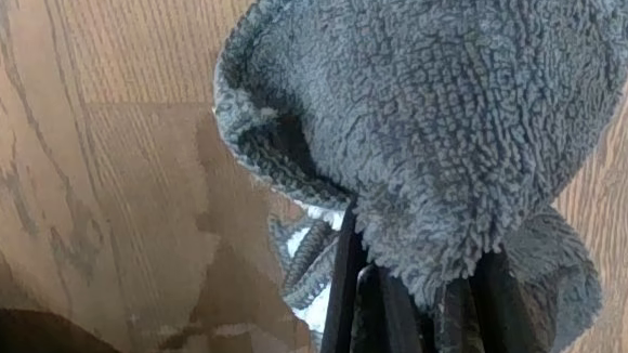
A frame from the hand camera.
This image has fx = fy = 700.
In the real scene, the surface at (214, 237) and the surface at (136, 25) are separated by 15 cm, point to point.
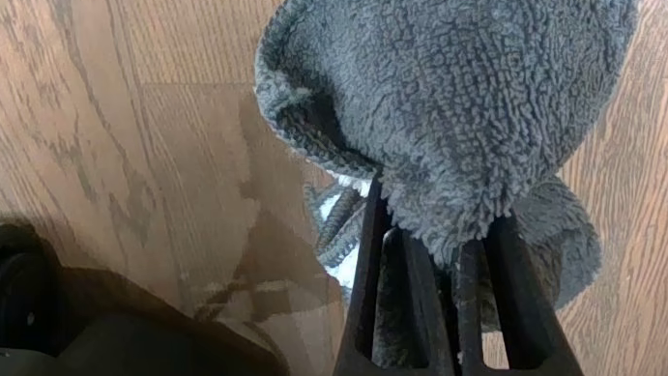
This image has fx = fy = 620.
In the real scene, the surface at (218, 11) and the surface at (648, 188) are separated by 35 cm, point to point.
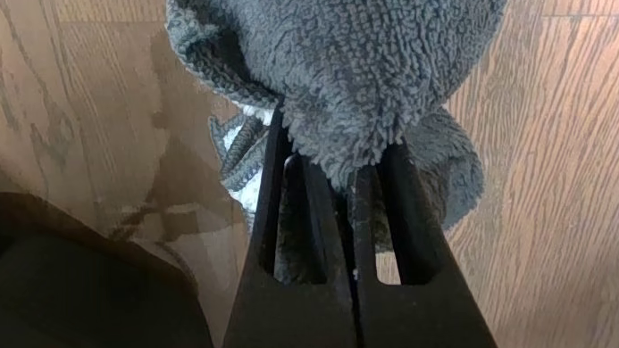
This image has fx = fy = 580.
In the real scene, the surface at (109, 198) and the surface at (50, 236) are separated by 8 cm, point to point.
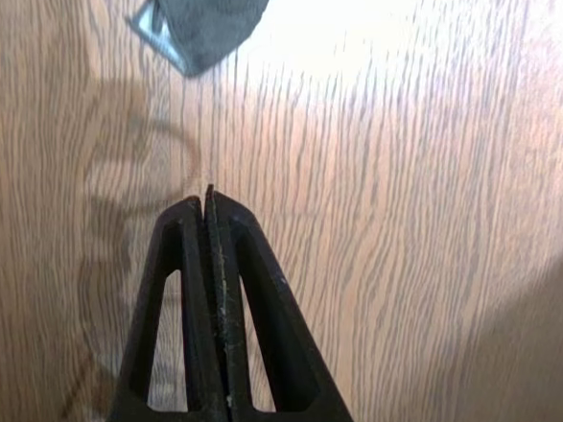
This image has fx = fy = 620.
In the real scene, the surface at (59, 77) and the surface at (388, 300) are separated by 31 cm, point to point.
